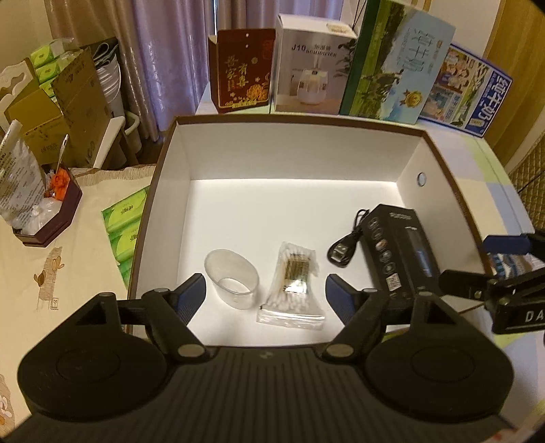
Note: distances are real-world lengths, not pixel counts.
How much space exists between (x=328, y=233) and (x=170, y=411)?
0.306 metres

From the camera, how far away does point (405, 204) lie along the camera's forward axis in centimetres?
35.5

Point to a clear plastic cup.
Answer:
[231,282]

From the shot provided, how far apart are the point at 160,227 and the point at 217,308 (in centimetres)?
11.0

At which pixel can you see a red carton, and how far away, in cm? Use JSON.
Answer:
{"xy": [243, 84], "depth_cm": 42.0}

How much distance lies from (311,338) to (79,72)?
1100 mm

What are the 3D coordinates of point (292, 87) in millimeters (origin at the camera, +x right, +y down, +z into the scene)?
(48, -239, 426)

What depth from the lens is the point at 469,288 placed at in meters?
0.124

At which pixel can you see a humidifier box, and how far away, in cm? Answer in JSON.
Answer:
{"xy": [310, 81], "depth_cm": 41.6}

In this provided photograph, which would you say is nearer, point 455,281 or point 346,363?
point 346,363

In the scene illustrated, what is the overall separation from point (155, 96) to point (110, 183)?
86.1 cm

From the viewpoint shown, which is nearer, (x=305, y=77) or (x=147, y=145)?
(x=305, y=77)

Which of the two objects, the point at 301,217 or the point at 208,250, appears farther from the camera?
the point at 301,217

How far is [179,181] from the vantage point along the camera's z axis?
302 mm

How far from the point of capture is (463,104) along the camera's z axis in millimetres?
446

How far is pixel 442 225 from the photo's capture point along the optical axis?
26.6 centimetres

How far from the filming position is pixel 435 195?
11.10 inches

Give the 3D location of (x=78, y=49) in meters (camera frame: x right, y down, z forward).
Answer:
(-0.808, -0.716, 0.680)

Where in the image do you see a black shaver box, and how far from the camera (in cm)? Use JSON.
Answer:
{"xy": [398, 251], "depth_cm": 24.7}

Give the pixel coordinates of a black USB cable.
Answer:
(344, 245)

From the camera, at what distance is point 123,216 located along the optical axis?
52.6 centimetres

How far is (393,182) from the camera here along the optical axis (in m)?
0.381
